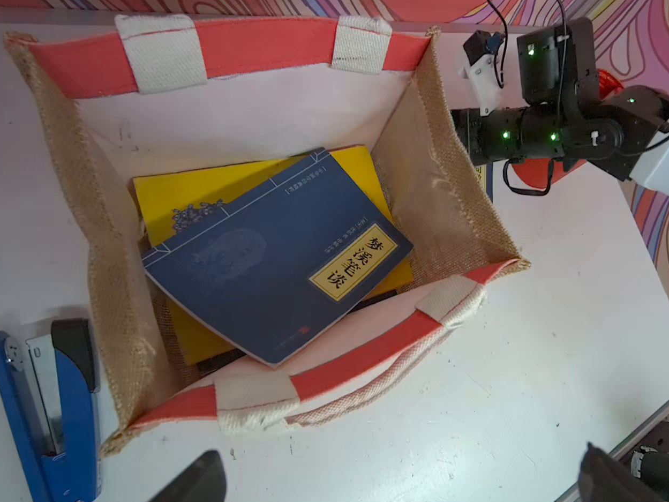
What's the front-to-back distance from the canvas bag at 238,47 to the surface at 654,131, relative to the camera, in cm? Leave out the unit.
5.2

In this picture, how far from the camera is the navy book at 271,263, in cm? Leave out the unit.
30.4

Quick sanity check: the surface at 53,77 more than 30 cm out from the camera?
no

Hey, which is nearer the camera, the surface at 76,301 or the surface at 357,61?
surface at 357,61

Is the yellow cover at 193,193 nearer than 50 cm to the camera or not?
yes

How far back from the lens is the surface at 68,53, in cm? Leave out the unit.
20.5

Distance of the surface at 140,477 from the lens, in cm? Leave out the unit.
35.5

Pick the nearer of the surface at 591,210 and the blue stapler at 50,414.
blue stapler at 50,414

